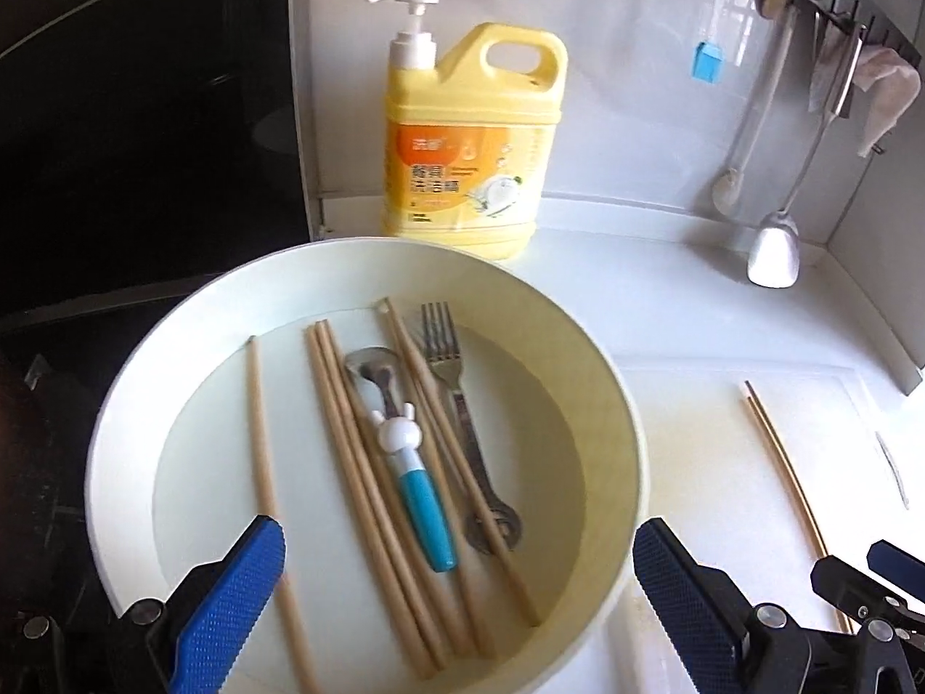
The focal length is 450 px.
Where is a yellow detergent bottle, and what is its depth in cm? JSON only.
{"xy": [469, 128], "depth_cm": 28.3}
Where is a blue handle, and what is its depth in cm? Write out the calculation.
Pixel: (417, 486)
Endpoints: (411, 471), (445, 571)
Span in pixels = √((445 - 411)² + (571 - 471)²) = 106 px
Real span ≈ 5.4 cm
Distance = focal length · real span / span in pixels = 450 · 5.4 / 106 = 22.9 cm
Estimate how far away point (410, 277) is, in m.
0.30
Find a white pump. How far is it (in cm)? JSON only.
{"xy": [413, 49], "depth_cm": 23.7}
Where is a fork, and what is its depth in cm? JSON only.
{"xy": [441, 345], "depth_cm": 29.4}
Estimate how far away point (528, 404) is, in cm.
27.9
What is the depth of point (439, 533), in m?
0.21
